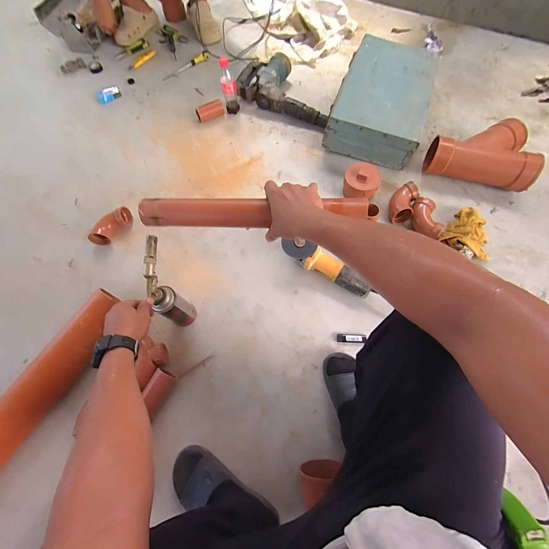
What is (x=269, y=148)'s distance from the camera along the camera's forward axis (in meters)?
0.968

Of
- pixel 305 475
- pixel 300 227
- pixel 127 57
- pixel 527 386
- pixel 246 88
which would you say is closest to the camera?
pixel 527 386

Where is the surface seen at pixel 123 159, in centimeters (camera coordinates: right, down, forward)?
(-56.4, -42.9, 97.7)

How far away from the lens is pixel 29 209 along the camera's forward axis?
884 millimetres

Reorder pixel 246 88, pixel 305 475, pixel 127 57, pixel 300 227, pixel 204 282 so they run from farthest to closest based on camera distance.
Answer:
pixel 127 57 → pixel 246 88 → pixel 204 282 → pixel 305 475 → pixel 300 227

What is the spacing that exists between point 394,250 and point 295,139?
84.8cm

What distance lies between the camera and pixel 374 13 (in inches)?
49.34

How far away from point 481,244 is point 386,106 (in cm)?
51.5

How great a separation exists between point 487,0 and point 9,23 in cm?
229.5

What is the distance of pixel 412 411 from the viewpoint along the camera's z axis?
11.83 inches

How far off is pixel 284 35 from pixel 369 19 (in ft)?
1.428

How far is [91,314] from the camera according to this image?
665 millimetres

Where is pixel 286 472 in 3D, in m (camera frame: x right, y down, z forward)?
(0.028, 0.450, 0.596)

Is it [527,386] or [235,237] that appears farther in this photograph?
[235,237]

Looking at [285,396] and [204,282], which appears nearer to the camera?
[285,396]

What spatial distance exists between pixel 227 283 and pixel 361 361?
0.502 m

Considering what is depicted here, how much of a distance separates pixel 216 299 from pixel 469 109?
119.0 centimetres

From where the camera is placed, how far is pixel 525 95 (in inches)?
39.46

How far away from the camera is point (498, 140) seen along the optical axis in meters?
0.804

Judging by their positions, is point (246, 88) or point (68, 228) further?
point (246, 88)

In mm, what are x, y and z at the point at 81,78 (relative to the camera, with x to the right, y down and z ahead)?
(-835, -848, 1133)

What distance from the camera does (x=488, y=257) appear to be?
2.430ft

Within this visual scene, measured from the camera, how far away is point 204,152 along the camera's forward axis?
0.977 meters
